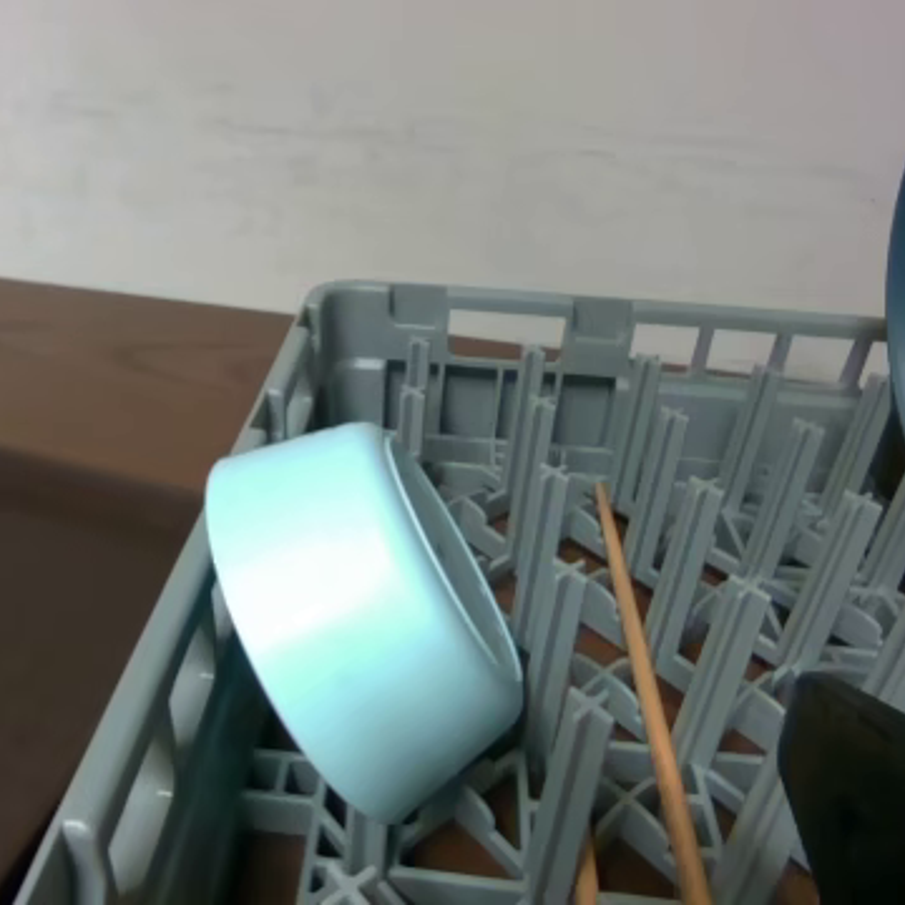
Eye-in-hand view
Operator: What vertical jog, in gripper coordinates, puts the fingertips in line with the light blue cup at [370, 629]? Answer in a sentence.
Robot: It's 5.0 centimetres down in the gripper's frame.
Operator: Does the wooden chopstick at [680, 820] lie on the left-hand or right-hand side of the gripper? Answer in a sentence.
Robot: I'd say right.
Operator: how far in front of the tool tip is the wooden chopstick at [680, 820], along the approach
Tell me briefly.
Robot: 10.9 centimetres or so.
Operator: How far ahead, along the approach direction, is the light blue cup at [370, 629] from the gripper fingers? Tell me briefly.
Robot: Around 8.9 centimetres to go.
